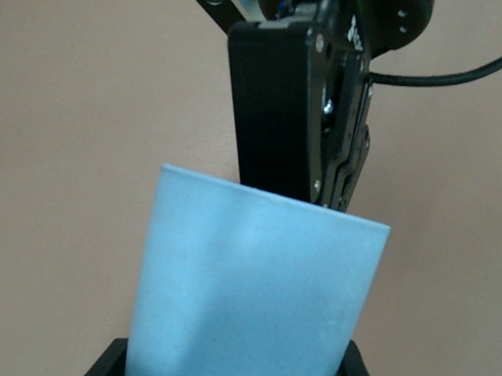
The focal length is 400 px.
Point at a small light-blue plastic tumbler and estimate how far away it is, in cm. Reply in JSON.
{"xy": [256, 283], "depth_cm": 9.6}
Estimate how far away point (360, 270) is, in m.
0.108
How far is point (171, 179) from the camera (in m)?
0.101
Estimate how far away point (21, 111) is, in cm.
49.3
